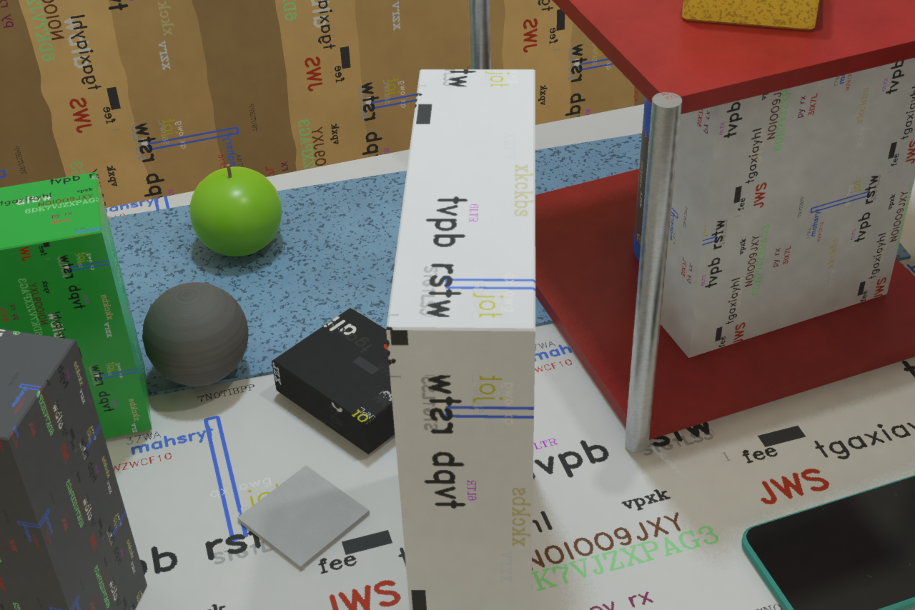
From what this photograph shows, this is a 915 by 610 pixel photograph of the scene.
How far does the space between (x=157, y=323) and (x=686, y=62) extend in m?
0.361

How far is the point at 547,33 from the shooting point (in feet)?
4.732

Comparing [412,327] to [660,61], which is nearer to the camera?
[412,327]

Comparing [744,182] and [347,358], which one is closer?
[744,182]

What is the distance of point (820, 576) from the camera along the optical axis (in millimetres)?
714

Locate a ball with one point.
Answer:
(195,333)

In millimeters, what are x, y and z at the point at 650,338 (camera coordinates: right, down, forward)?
(108, 19, 735)

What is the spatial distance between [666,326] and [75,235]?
37.8 centimetres

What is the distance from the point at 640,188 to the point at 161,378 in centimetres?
34.4

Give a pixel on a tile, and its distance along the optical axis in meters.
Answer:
(303, 516), 0.762 meters

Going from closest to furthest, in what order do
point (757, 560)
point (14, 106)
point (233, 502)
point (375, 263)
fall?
1. point (757, 560)
2. point (233, 502)
3. point (375, 263)
4. point (14, 106)

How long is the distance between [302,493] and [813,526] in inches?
11.66

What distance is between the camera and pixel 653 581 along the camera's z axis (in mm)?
725

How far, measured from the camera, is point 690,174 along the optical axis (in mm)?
771

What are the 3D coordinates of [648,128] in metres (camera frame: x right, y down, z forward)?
(0.124, -0.115, 0.851)

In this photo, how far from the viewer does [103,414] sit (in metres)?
0.802

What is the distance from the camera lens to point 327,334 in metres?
0.844

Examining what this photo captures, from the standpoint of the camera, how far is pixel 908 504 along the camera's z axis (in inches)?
29.57

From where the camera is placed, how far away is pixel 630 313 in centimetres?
87.7
